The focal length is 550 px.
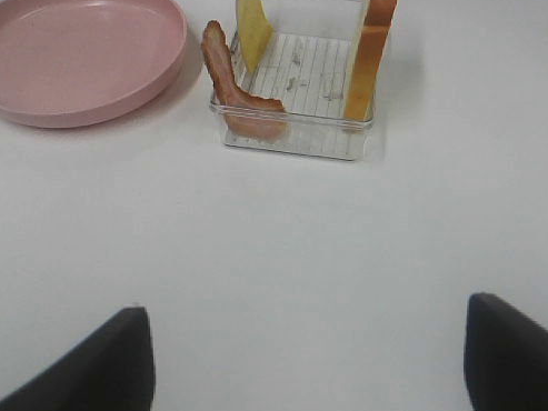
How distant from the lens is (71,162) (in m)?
0.464

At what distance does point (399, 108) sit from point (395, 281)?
0.602 ft

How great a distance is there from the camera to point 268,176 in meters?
0.453

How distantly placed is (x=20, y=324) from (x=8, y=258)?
0.056 meters

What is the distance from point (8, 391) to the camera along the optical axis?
350 millimetres

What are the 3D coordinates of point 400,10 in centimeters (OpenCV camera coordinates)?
(13.8, -21.2, 59.6)

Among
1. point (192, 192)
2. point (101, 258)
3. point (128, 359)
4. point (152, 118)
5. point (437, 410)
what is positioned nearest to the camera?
point (128, 359)

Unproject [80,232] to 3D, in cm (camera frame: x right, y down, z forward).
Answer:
(-14.2, 2.0, 42.1)

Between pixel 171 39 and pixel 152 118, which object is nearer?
pixel 152 118

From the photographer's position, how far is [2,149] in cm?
47.3

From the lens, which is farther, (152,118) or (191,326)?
(152,118)

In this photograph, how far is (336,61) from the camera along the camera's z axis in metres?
0.548

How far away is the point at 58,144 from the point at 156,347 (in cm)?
20.8

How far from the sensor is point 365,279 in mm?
393

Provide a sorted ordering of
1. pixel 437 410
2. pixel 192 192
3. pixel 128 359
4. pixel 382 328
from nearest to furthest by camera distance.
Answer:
pixel 128 359 < pixel 437 410 < pixel 382 328 < pixel 192 192

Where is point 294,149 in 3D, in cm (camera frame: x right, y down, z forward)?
(1.7, -4.7, 46.5)

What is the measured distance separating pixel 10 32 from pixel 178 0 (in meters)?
0.170

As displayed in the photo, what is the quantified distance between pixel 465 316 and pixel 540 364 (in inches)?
11.98

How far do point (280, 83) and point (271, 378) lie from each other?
0.285 m

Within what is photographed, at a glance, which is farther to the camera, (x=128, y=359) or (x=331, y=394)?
(x=331, y=394)

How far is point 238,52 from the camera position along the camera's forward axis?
504 mm

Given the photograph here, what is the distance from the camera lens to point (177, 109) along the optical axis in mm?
503

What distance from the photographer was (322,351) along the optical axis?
14.19 inches
